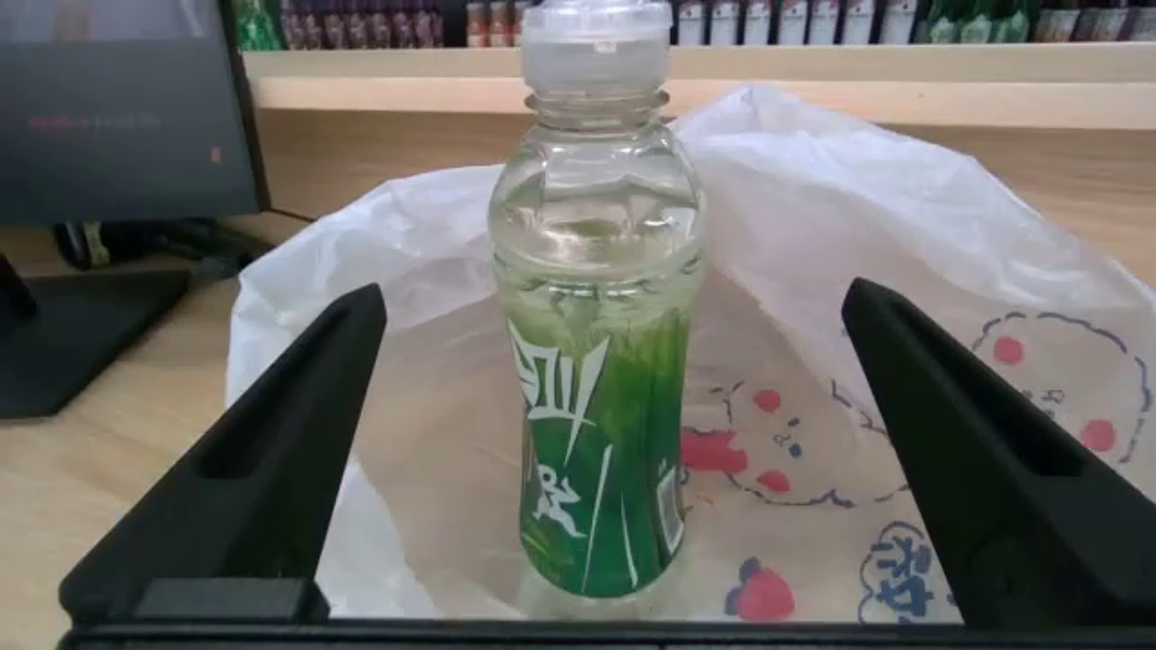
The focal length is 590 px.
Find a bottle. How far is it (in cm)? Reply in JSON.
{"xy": [593, 309], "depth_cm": 16.8}
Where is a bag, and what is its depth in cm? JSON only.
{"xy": [940, 271], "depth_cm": 23.4}
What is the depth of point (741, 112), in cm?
24.9
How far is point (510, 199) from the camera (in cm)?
17.1
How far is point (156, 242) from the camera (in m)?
0.555
